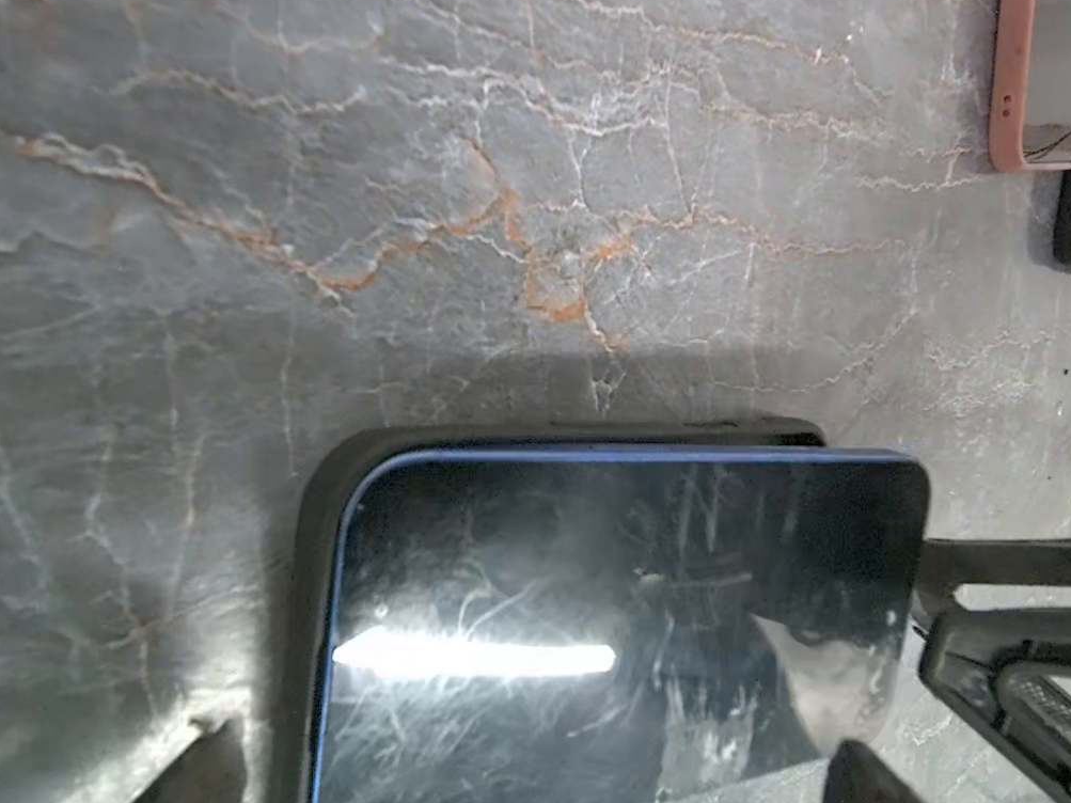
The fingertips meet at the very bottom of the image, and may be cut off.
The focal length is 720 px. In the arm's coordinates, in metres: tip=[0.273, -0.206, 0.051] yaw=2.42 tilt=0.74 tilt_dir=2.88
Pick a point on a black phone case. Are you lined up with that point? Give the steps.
Black phone case: pixel (308, 615)
Going straight down, the gripper lands at: (405, 664)
Error right in the picture ≈ -0.014 m
Error up in the picture ≈ 0.012 m
Picture right, in the arm's axes = (cos(yaw), sin(yaw)) = (cos(2.42), sin(2.42)) = (-0.751, 0.661)
Picture up, in the arm's axes = (-sin(yaw), cos(yaw)) = (-0.661, -0.751)
Move = error right * picture right + error up * picture up = -0.014 * (-0.751, 0.661) + 0.012 * (-0.661, -0.751) = (0.003, -0.018) m
Goal = tip + move = (0.273, -0.206) + (0.003, -0.018) = (0.276, -0.224) m
Distance to move = sqrt(0.003^2 + (-0.018)^2) = 0.018 m
Lined up (within 0.02 m)? 0.018 < 0.02, so yes
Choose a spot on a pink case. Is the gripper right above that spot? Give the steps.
Pink case: pixel (1012, 5)
Going straight down, the gripper lands at: (405, 664)
Error right in the picture ≈ 0.243 m
Error up in the picture ≈ 0.140 m
Picture right, in the arm's axes = (cos(yaw), sin(yaw)) = (cos(2.42), sin(2.42)) = (-0.751, 0.661)
Picture up, in the arm's axes = (-sin(yaw), cos(yaw)) = (-0.661, -0.751)
Move = error right * picture right + error up * picture up = 0.243 * (-0.751, 0.661) + 0.140 * (-0.661, -0.751) = (-0.275, 0.055) m
Goal = tip + move = (0.273, -0.206) + (-0.275, 0.055) = (-0.002, -0.151) m
Distance to move = sqrt((-0.275)^2 + 0.055^2) = 0.280 m
Lined up (within 0.02 m)? 0.280 >= 0.02, so no
